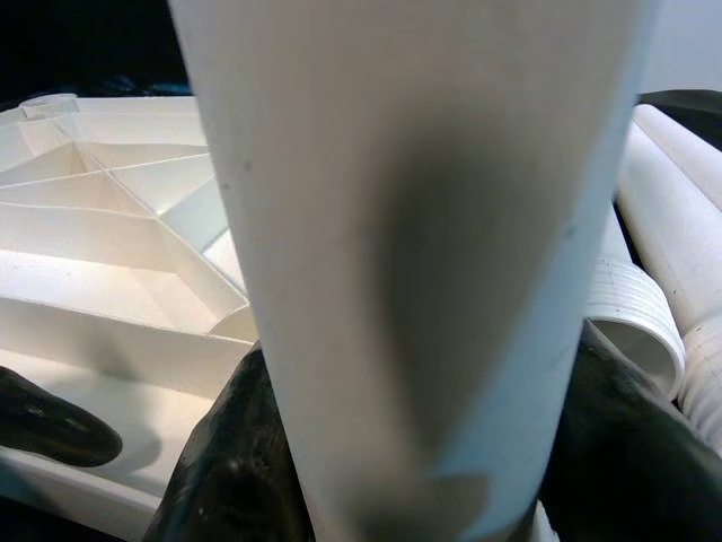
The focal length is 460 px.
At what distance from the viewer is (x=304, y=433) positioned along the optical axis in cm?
5.8

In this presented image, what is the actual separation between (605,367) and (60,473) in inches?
7.20

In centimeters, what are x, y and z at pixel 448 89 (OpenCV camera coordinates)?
(0.9, -1.9, 4.8)

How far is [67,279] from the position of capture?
283mm

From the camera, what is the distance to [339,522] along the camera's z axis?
6.0 centimetres

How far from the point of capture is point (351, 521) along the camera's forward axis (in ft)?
0.195

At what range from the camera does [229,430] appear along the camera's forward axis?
0.060 m

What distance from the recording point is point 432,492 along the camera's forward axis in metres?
0.056

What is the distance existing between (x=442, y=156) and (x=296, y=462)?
0.044 m

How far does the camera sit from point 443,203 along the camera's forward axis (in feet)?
0.168

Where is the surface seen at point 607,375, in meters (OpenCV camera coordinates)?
(0.033, 0.015, 0.062)

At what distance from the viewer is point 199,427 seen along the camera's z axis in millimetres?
66

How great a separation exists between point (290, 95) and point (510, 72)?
0.023 metres

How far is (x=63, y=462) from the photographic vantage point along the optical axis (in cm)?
16.5

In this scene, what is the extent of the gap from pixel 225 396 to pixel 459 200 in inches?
1.72

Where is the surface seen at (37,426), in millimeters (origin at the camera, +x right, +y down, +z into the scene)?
(-112, 55, 158)

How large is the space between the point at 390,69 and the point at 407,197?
0.044ft
